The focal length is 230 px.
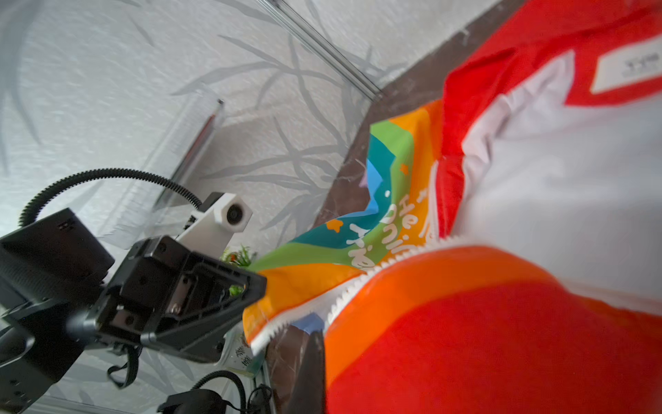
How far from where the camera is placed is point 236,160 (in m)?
0.626

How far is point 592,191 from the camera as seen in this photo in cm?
16.5

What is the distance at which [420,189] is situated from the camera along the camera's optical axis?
10.89 inches

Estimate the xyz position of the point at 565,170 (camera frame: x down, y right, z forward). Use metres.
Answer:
(-0.028, 0.192, 0.184)

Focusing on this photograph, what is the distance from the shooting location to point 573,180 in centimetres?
17.7

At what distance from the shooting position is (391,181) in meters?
0.288

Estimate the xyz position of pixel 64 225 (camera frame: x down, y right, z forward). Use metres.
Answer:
(0.013, -0.213, 0.192)

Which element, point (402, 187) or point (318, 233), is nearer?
point (318, 233)

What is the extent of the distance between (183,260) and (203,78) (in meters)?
0.560

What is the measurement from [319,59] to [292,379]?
0.776 meters

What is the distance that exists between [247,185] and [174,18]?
0.407 m

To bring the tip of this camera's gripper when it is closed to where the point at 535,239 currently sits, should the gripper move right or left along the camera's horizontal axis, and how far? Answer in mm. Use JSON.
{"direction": "right", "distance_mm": 167}

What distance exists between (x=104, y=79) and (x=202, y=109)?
23.4 cm

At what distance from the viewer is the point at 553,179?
0.188m

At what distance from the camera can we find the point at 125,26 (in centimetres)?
52.8

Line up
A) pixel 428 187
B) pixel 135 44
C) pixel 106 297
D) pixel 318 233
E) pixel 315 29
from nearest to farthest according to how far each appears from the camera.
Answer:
1. pixel 106 297
2. pixel 318 233
3. pixel 428 187
4. pixel 135 44
5. pixel 315 29

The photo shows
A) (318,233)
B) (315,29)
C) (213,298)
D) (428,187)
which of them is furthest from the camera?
(315,29)

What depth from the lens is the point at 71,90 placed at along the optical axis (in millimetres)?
500

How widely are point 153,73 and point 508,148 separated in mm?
710

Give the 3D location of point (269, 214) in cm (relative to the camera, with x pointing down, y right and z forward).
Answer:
(1.5, -15.0, 66.1)

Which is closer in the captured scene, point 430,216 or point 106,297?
point 106,297

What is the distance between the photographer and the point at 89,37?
1.664ft

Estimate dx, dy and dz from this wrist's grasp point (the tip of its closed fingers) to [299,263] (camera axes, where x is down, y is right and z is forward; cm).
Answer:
(-0.5, -2.0, 11.2)

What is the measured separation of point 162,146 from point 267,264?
507 mm

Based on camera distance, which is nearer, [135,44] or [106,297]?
[106,297]

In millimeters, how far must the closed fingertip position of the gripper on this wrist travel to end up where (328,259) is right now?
123

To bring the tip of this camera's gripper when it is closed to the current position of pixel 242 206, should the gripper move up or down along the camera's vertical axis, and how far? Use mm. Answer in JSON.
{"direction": "up", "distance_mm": 53}
